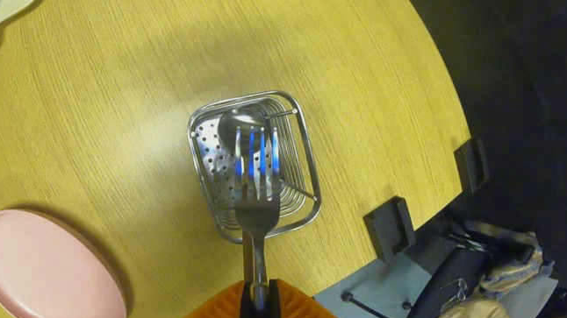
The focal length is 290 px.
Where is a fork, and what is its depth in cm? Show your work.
Pixel: (250, 201)
Opposite edges: (236, 218), (279, 219)
Size in pixels = √((279 − 236)² + (219 − 218)²) = 43 px
True size ≈ 2.2 cm
Depth = focal length × true size ÷ size in pixels = 290 × 2.2 ÷ 43 = 14.8 cm
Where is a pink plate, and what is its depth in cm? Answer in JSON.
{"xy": [47, 278], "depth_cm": 23.4}
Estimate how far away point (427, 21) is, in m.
0.322
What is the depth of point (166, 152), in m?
0.265
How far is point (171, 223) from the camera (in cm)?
27.2
